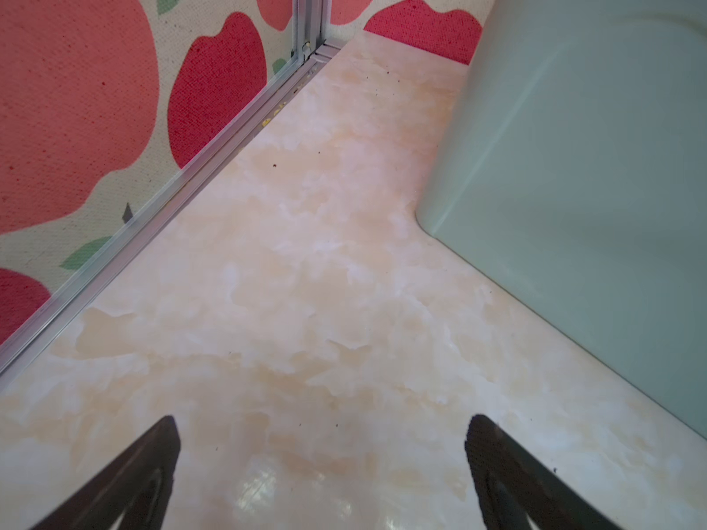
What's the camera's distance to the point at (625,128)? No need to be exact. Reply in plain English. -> The depth is 130mm.
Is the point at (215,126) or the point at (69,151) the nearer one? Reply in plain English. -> That's the point at (69,151).
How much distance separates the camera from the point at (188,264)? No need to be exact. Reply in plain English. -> Maybe 198mm.
